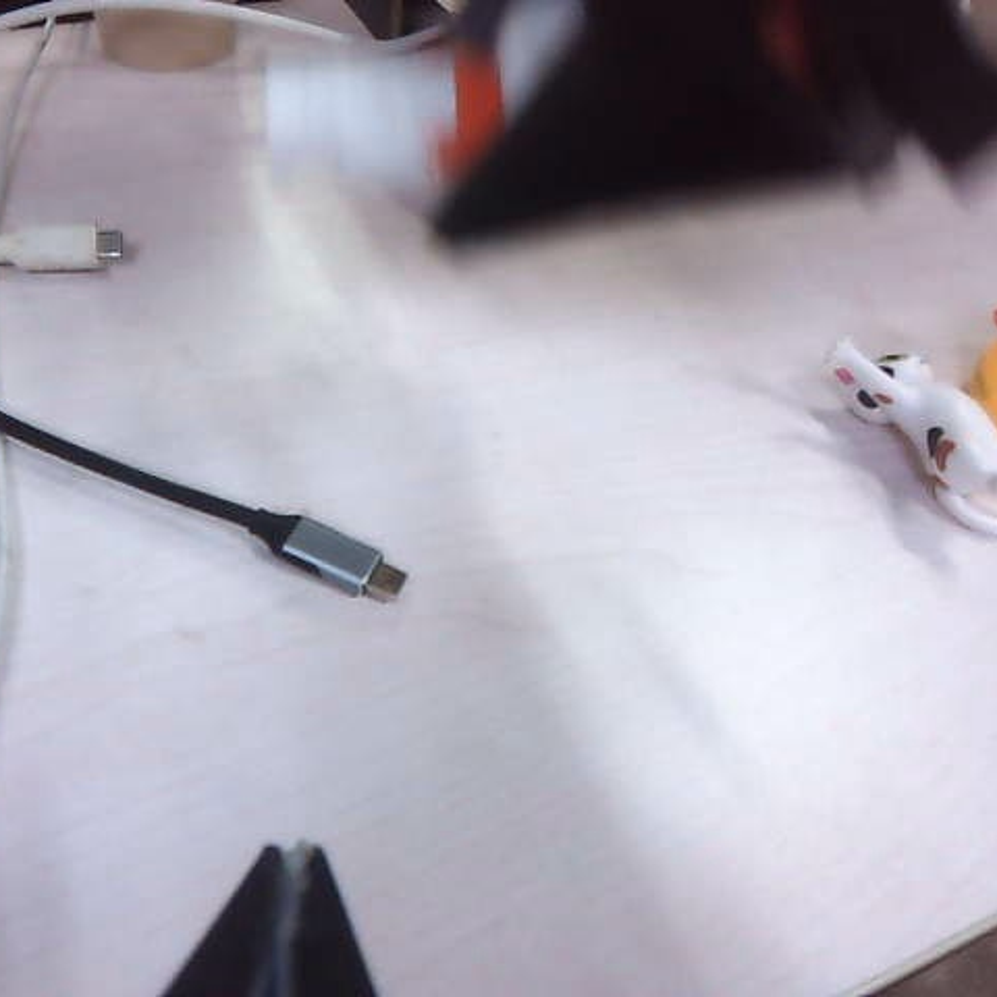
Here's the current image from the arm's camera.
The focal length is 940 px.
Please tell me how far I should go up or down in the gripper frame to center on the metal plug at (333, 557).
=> The up/down move of the end effector in its own frame that lines it up with the metal plug at (333, 557) is 1.2 inches down.
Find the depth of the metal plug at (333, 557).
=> From the lens, the metal plug at (333, 557) is about 8.1 inches away.
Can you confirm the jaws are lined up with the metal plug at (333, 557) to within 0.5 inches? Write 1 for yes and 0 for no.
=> 0
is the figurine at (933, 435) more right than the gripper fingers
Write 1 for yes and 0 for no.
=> 1
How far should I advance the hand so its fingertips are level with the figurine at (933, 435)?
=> In the pointing direction, the distance still to close between the jaws and the figurine at (933, 435) is 5.7 inches.
